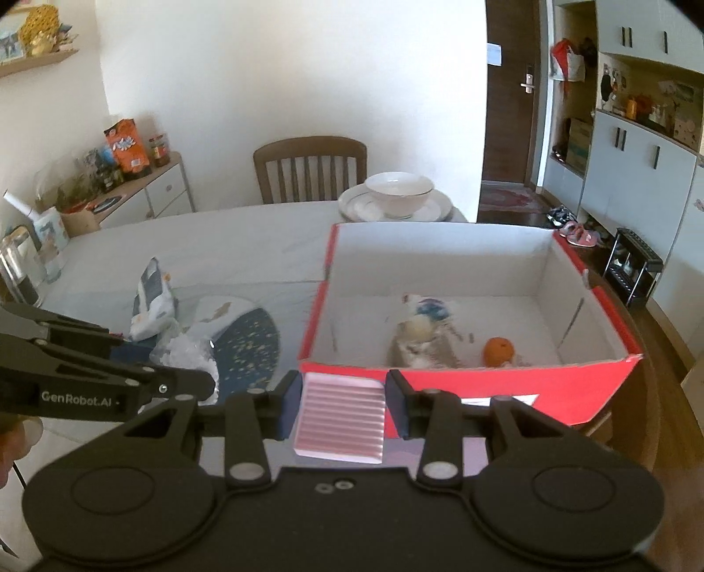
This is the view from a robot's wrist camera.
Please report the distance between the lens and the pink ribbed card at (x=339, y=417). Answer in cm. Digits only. 13.1
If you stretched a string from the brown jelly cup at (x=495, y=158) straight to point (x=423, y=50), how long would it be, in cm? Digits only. Not in this picture
